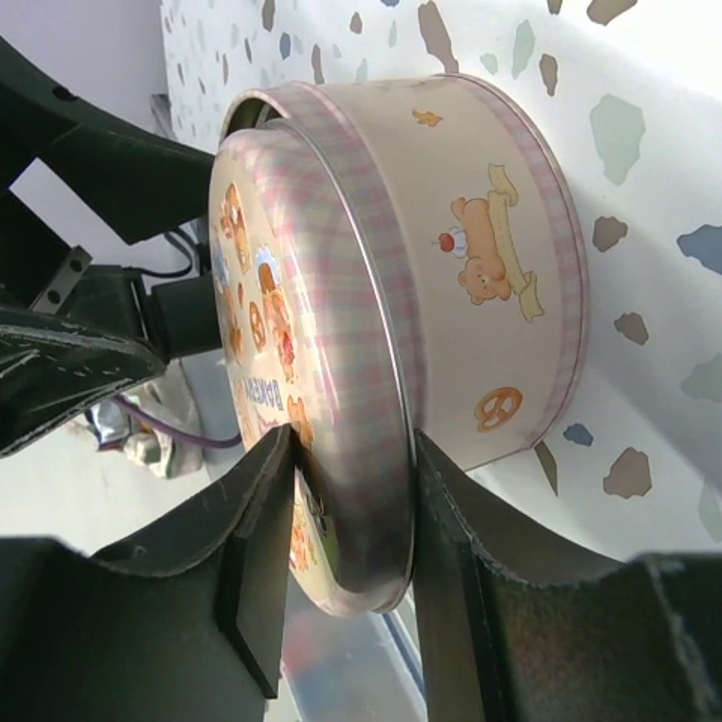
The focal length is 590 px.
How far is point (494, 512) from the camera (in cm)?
9.2
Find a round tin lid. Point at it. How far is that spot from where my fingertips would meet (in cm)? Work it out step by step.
Where the fingertips would meet: at (350, 441), depth ≈ 14.9 cm
Round tin lid: at (309, 354), depth ≈ 12.0 cm
Forward = object depth - fingertip depth = 12.0 - 14.9 = -2.9 cm
Right of the fingertips ≈ -0.8 cm
Down from the fingertips ≈ -2.1 cm
Distance = sqrt(forward^2 + right^2 + down^2) = sqrt((-2.9)^2 + (-0.8)^2 + (-2.1)^2) = 3.7 cm
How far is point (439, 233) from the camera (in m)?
0.135
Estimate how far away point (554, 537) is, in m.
0.082
